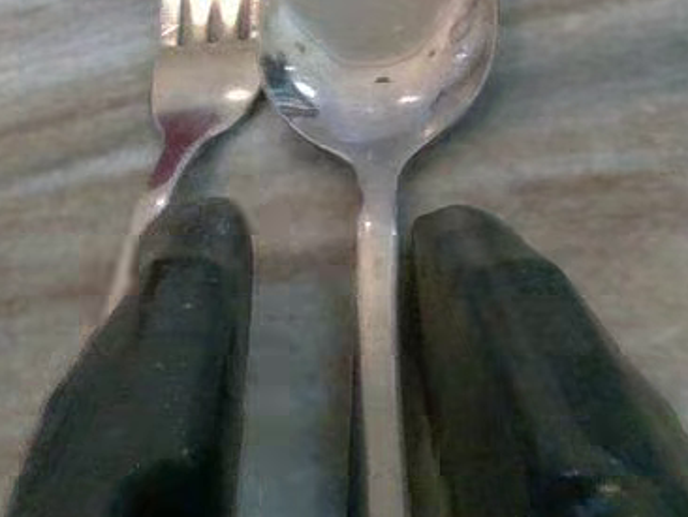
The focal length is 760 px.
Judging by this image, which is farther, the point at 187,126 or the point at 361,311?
the point at 187,126

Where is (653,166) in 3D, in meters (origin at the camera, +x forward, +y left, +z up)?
(0.107, -0.041, 0.013)

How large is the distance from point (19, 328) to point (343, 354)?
4.9cm

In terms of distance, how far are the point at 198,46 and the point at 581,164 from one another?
0.230ft

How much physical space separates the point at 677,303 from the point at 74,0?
0.13m

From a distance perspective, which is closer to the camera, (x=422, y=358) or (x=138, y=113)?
(x=422, y=358)

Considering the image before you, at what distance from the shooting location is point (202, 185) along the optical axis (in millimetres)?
118

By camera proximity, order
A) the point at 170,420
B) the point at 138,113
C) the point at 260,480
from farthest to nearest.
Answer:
the point at 138,113
the point at 260,480
the point at 170,420

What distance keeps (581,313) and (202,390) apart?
0.04 m

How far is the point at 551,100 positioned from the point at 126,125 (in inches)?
2.78

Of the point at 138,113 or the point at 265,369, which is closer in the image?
the point at 265,369

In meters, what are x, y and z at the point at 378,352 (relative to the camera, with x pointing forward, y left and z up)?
(0.101, -0.004, -0.012)

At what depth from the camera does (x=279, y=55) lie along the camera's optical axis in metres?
0.13

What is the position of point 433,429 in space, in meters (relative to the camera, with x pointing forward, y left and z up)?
(0.096, -0.010, -0.021)

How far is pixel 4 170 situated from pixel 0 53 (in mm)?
37

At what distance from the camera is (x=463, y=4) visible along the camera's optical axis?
0.12m

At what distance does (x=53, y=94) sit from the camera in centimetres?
13.9

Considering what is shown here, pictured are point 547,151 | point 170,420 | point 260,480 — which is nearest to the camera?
point 170,420

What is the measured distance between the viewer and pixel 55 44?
0.488 ft

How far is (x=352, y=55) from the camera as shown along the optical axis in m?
0.12

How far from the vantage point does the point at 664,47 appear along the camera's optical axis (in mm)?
119

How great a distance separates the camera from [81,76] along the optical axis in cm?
14.1

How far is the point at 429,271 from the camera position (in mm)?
97
